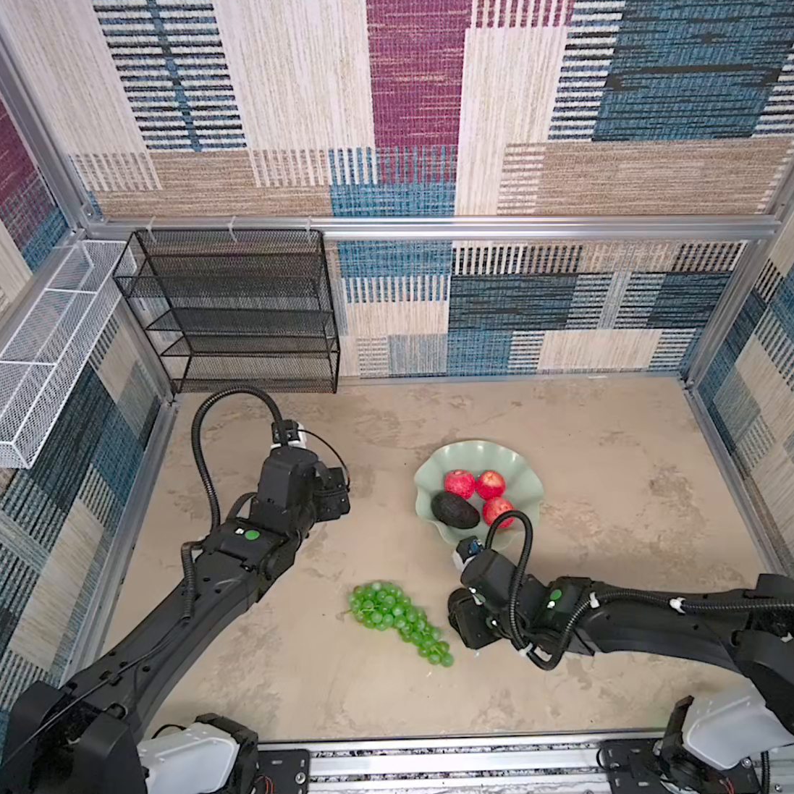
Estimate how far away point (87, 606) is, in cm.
95.9
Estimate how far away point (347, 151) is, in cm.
87.8
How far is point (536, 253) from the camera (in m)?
1.047
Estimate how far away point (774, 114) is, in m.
0.854
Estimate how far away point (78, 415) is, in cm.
95.1
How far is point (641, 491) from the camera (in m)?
1.040
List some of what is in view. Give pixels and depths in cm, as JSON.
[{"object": "white wire mesh basket", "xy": [3, 424], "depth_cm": 71.3}, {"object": "black wire mesh shelf", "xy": [222, 310], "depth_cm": 112.1}]
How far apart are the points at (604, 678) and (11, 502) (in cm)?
90.8
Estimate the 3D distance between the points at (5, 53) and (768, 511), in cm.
142.2
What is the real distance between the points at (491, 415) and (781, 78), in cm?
71.6
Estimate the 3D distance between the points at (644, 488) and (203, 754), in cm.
84.0
